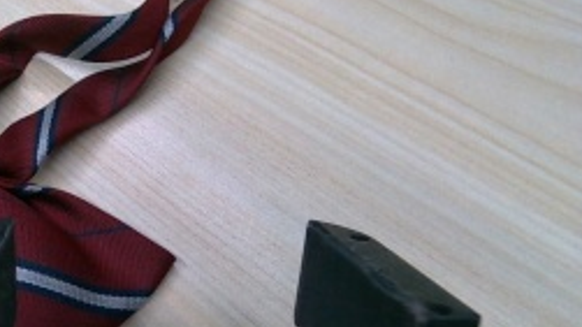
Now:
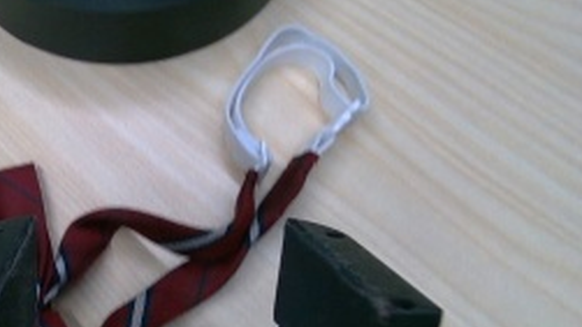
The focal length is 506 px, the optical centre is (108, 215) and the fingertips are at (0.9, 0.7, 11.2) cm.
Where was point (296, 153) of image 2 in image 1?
out of view
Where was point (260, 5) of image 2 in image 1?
out of view
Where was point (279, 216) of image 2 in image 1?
[199, 15]
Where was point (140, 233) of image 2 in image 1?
[49, 53]
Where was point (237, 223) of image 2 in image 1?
[148, 15]
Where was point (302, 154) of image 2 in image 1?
out of view
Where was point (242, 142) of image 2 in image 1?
out of view
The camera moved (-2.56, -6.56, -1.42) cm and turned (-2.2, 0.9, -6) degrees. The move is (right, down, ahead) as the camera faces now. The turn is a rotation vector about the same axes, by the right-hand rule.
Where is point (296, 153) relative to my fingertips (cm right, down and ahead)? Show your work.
Same point in image 1: out of view, so can't triangulate
Depth by eye ≈ 18.6 cm
Right of the camera = (x - centre x) × depth / focal length = (296 - 108) × 18.6 / 506 = 6.9 cm
Down from the camera = (y - centre y) × depth / focal length = (153 - 215) × 18.6 / 506 = -2.3 cm
From the fingertips = (right, down, depth) - fingertips = (6.9, -2.3, 18.6) - (0.9, 0.7, 11.2) = (6.0, -3.0, 7.4) cm
Between the fingers? no
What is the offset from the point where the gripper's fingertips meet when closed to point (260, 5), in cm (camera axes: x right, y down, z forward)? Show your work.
Same point in image 1: out of view, so can't triangulate
Depth by eye ≈ 20.2 cm
Right of the camera = (x - centre x) × depth / focal length = (260 - 108) × 20.2 / 506 = 6.1 cm
Down from the camera = (y - centre y) × depth / focal length = (5 - 215) × 20.2 / 506 = -8.4 cm
From the fingertips = (right, down, depth) - fingertips = (6.1, -8.4, 20.2) - (0.9, 0.7, 11.2) = (5.2, -9.1, 9.0) cm
Between the fingers? no
